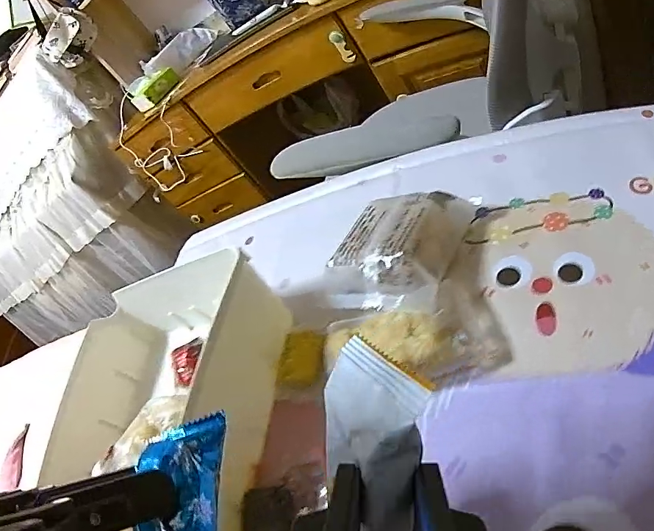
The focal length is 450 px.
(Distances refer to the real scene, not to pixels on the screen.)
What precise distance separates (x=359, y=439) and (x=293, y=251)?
35.7 cm

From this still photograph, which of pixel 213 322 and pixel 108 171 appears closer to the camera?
pixel 213 322

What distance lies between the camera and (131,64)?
1420mm

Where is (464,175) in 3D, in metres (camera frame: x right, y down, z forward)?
(0.122, -0.085, 0.394)

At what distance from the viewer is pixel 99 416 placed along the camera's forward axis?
0.433 meters

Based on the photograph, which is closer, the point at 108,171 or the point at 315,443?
the point at 315,443

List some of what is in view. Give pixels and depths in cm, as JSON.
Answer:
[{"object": "cartoon cloth", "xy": [641, 441], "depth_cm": 18.4}]

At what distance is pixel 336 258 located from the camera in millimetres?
334

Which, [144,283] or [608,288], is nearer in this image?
[608,288]

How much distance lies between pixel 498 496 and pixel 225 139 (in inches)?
49.75

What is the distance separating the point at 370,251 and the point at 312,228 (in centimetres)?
16.4

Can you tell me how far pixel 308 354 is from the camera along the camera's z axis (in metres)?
0.340

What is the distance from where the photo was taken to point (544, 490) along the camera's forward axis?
0.198 meters

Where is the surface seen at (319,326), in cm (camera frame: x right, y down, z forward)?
(-0.6, 5.0, 37.2)

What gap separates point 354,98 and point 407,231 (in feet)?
4.249

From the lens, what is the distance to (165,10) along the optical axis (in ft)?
4.746

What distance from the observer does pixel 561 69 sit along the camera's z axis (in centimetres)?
51.1

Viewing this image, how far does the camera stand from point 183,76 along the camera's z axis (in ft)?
4.137
